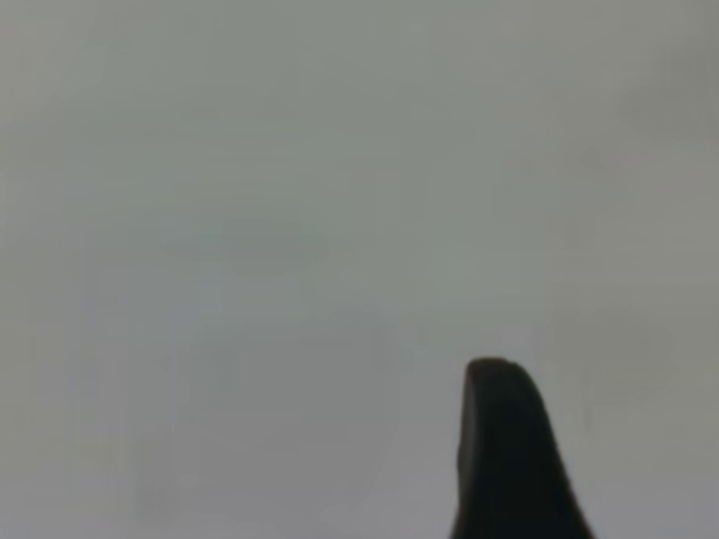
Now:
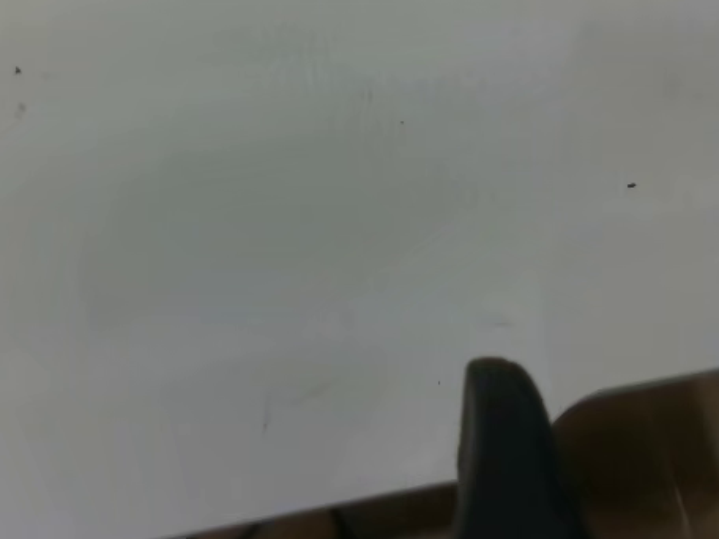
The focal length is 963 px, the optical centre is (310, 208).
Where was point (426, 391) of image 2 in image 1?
out of view
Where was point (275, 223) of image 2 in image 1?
[293, 428]
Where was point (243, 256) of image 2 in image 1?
[266, 456]
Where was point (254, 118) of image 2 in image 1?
[280, 337]
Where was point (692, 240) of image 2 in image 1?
[633, 463]
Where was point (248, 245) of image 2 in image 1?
[270, 446]
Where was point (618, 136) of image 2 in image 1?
[576, 370]
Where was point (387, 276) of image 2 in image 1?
[383, 480]
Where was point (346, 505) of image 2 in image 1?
out of view
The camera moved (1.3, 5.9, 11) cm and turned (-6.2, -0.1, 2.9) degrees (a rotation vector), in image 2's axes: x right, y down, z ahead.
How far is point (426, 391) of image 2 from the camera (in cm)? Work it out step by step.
Match in image 1: out of view, so can't triangulate
Depth by eye ≈ 41.6 cm
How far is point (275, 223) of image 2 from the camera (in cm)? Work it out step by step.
Match in image 1: (293, 428)
Lens distortion: small
Corrected for the turn = (293, 428) rotated by (6.2, 0.1, -2.9) degrees = (303, 321)
Parallax in y = 321 - 223 = 98 px
Pixels from centre = 321 - 208 = 113 px
Depth = (focal length × move down - pixels from centre × move ahead) / parallax = (963 × 5.9 - 113 × 11) / 98 = (5681.7 - 1243) / 98 = 4438.7 / 98 = 45.3 cm
